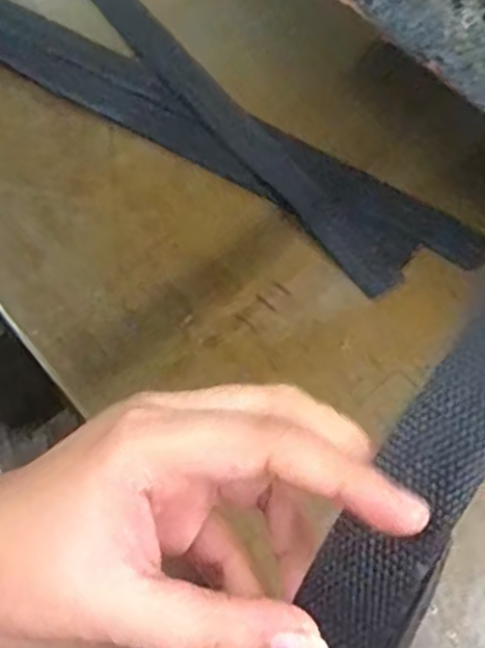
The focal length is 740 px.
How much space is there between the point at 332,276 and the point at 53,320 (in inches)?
6.73

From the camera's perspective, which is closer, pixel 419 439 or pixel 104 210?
pixel 419 439

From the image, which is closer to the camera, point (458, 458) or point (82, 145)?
point (458, 458)

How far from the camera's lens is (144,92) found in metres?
0.503

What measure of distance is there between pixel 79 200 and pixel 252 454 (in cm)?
31.0

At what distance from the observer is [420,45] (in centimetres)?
41.0

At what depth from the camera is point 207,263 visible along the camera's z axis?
1.489ft

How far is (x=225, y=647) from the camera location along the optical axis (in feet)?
0.646

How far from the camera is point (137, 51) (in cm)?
52.2

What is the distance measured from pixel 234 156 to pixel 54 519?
0.339 m

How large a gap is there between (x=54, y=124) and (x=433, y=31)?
249 mm

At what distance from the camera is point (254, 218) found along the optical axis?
0.477 m

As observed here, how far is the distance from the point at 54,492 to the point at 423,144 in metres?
0.381

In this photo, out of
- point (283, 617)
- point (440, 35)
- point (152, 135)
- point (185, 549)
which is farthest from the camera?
point (152, 135)

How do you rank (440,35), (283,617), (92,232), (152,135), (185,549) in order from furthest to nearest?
1. (152,135)
2. (92,232)
3. (440,35)
4. (185,549)
5. (283,617)

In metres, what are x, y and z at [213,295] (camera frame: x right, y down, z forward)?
(-0.018, -0.017, 0.445)

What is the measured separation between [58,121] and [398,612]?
15.64 inches

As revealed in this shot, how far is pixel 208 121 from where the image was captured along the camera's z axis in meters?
0.500

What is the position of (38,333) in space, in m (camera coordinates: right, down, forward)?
(-0.118, 0.005, 0.424)

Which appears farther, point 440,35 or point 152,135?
point 152,135

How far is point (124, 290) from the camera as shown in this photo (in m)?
0.439

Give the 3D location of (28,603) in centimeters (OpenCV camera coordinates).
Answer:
(-6.0, 7.8, 20.9)

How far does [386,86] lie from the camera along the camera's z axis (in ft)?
1.700
